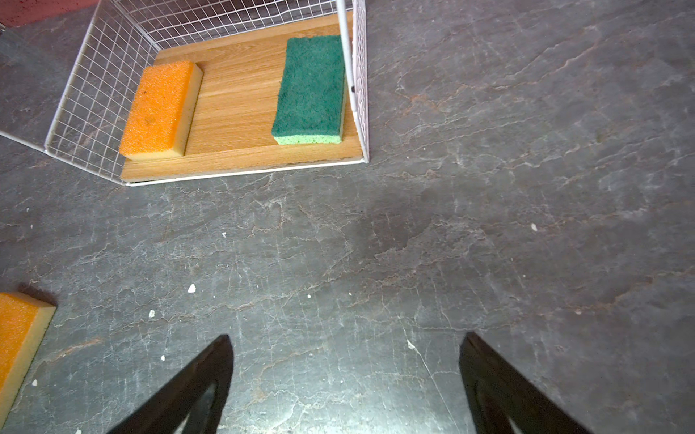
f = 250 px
I need to know whether the bottom board at (x=232, y=143) is less than 8 in from the hand's fingertips.
=> No
I need to know whether the green sponge at (x=310, y=115) is less than 10 in from the hand's fingertips.
=> Yes
I need to know whether the orange sponge at (x=155, y=134) is less than 5.8 in from the hand's fingertips.
=> No
